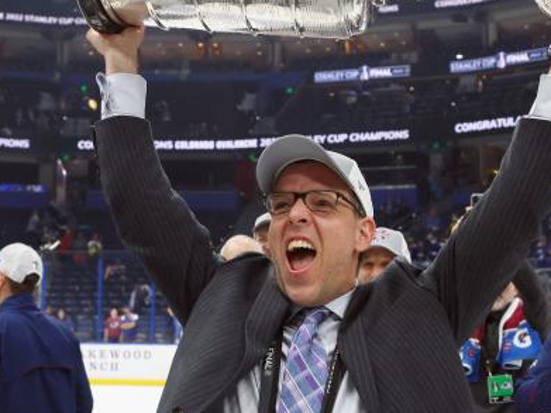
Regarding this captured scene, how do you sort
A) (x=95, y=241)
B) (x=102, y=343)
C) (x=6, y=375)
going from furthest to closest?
1. (x=95, y=241)
2. (x=102, y=343)
3. (x=6, y=375)

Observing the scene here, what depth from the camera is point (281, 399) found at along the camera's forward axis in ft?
5.77

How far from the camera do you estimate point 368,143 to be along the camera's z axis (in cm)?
2950

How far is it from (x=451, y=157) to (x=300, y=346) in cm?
2931

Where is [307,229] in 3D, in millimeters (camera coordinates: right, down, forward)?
(60, 41, 1818)

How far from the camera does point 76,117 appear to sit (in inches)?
1289

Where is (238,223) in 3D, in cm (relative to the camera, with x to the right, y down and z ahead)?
(-109, 51, 3031)

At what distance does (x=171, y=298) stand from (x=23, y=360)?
216 centimetres

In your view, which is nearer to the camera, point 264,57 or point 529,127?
point 529,127

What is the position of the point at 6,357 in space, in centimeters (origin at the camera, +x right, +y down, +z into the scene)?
(-105, 59, 399)

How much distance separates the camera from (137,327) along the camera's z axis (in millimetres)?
16284

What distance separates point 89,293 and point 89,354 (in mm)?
1716

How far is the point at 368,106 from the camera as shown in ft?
102

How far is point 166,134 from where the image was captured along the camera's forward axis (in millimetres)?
32230

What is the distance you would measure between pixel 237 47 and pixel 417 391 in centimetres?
3514

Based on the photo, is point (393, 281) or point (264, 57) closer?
point (393, 281)

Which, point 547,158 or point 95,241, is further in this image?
point 95,241

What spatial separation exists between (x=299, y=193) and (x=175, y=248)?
0.28 meters

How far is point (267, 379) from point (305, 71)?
31.8 m

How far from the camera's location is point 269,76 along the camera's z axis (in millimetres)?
33868

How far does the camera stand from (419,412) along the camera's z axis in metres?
1.65

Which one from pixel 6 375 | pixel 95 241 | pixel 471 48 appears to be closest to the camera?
pixel 6 375

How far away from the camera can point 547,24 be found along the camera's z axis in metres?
30.9
